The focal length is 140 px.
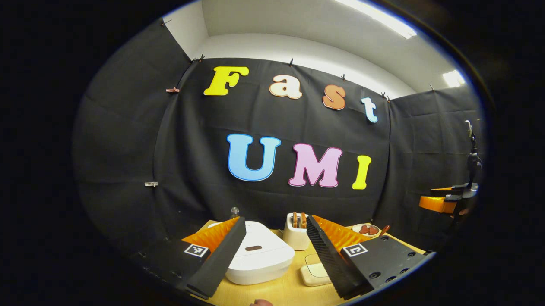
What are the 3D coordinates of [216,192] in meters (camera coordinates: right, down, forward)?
(-0.347, 0.277, 0.775)

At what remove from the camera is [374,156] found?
35.32 inches

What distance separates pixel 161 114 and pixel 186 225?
2.937ft

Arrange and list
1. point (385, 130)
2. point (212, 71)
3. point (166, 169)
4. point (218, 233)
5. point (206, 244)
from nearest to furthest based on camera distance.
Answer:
point (206, 244) < point (218, 233) < point (166, 169) < point (212, 71) < point (385, 130)

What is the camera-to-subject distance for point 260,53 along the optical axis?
2.932 feet

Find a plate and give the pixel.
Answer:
(367,229)

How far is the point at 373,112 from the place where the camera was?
93.8cm

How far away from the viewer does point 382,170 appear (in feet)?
2.94

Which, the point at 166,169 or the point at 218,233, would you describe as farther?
the point at 166,169

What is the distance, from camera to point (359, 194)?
85.9 centimetres

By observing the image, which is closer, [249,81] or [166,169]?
[166,169]

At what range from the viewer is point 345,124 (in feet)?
2.94

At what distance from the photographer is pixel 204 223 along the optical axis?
2.443 ft

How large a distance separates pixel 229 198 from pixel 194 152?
393mm

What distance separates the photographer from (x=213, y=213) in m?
0.76

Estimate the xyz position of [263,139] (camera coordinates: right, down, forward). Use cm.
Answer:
(-5.4, -9.1, 83.2)

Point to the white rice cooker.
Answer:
(260, 258)

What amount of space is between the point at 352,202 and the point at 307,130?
0.70m

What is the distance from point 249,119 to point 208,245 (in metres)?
0.83
